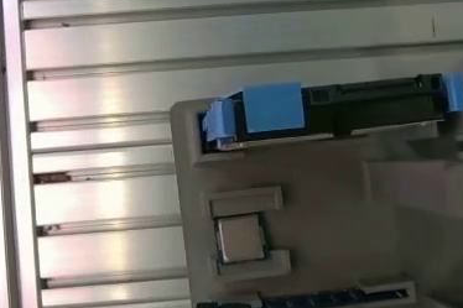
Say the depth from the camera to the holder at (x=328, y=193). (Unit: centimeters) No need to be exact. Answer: approx. 37 centimeters
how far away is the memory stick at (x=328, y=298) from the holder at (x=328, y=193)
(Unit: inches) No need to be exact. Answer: approx. 3 inches
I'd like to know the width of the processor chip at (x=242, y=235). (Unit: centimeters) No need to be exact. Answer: approx. 3 centimeters
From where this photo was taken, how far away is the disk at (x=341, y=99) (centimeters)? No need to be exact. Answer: approx. 23 centimeters
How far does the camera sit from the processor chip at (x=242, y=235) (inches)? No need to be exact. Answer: approx. 14 inches
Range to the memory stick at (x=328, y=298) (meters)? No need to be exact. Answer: approx. 0.36 meters
